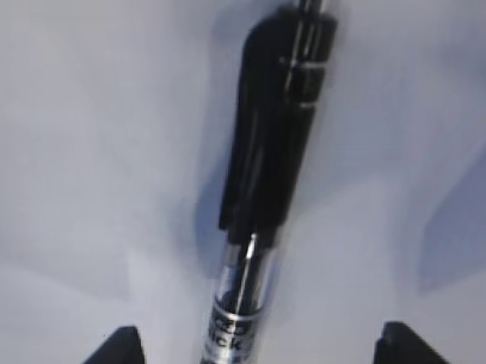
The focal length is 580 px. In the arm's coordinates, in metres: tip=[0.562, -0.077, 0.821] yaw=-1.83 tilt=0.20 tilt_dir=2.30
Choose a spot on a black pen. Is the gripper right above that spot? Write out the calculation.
Black pen: at (257, 230)
Where the gripper would land: (259, 298)
Offset right in the image: about 0.000 m
Offset up in the image: about 0.017 m
Image right, in the arm's axes = (cos(yaw), sin(yaw)) = (cos(-1.83), sin(-1.83)) = (-0.256, -0.967)
Image up, in the arm's axes = (-sin(yaw), cos(yaw)) = (0.967, -0.256)
Move = offset right * image right + offset up * image up = 0.000 * (-0.256, -0.967) + 0.017 * (0.967, -0.256) = (0.016, -0.004) m
Goal = tip + move = (0.562, -0.077) + (0.016, -0.004) = (0.578, -0.081) m
Distance to move = sqrt(0.016^2 + (-0.004)^2) = 0.016 m
Lined up (within 0.02 m)? 0.016 < 0.02, so yes
